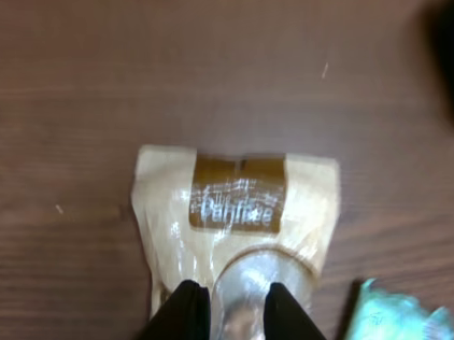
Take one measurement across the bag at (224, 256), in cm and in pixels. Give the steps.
Actual span: about 13.2 cm
Edge pixels: (146, 252), (323, 263)
Span in pixels = sqrt((323 - 146)^2 + (263 - 252)^2) = 177 px
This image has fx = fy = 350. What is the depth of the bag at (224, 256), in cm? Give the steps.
Distance from the camera = focal length * actual span / span in pixels = 350 * 13.2 / 177 = 26.1 cm
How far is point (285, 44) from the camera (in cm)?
29.6
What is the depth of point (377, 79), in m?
0.301
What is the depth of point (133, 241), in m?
0.262
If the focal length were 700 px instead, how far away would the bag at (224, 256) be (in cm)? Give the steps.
Distance from the camera = focal length * actual span / span in pixels = 700 * 13.2 / 177 = 52.2 cm
